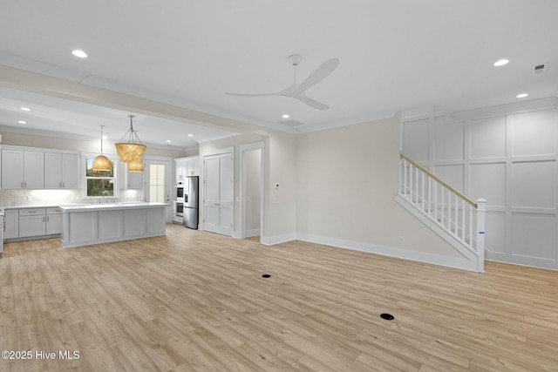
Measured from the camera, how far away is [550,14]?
87.4 inches

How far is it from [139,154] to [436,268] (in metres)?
5.88

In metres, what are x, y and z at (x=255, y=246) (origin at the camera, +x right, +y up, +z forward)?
(-0.55, -1.41, 5.94)

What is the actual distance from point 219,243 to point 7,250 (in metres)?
4.45

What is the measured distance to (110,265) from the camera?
177 inches

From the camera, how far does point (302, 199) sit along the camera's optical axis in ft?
21.7

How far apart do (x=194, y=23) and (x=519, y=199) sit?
5.78 meters

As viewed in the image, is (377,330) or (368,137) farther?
(368,137)

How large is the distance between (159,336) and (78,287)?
77.4 inches

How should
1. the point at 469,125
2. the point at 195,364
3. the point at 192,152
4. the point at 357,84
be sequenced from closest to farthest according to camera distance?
the point at 195,364
the point at 357,84
the point at 469,125
the point at 192,152

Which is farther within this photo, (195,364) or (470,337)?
(470,337)

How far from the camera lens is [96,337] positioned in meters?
2.34

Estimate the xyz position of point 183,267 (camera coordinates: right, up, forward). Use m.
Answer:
(-1.64, -1.40, 4.44)

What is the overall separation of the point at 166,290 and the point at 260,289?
124cm

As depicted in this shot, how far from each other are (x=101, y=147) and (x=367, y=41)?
26.8 feet

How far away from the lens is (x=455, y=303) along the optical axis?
306 cm

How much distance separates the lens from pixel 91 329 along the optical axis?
8.11ft

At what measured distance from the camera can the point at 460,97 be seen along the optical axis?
167 inches

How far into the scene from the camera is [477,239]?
13.7 ft

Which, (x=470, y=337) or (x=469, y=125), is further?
(x=469, y=125)

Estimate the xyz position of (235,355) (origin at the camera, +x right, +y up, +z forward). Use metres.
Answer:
(-0.36, -1.39, 2.12)

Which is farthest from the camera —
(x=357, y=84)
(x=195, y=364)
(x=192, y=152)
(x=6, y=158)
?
(x=192, y=152)

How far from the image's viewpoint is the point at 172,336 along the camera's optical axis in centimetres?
237
